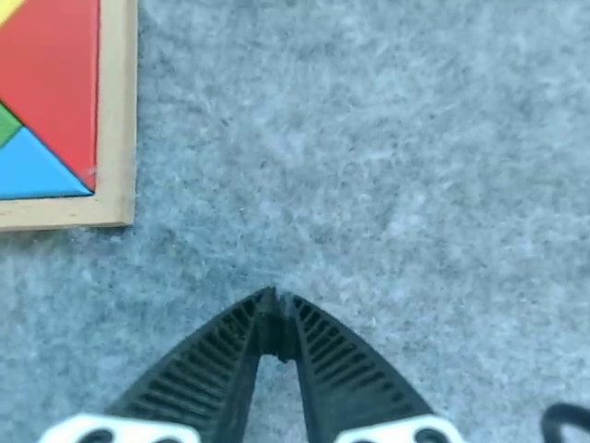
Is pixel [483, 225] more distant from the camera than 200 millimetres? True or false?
false
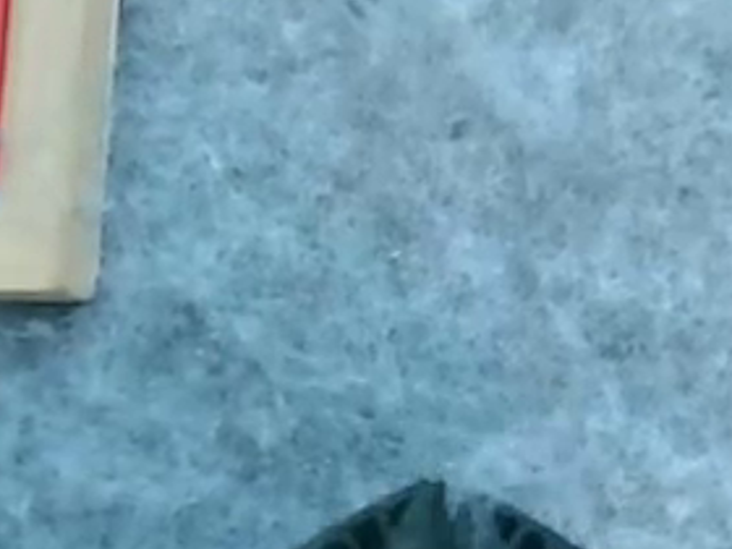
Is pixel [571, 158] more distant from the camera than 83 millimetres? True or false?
true
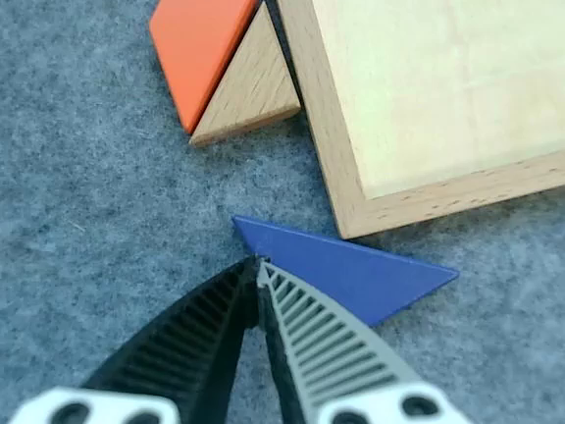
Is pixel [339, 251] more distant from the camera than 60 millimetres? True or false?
true
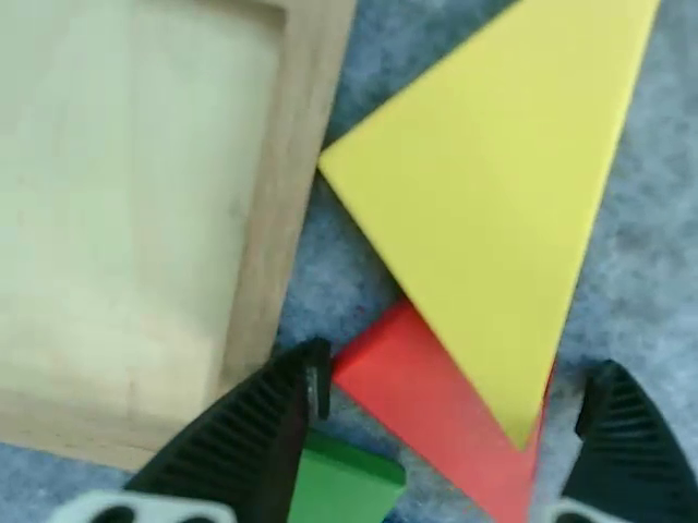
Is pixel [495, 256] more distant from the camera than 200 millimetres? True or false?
false
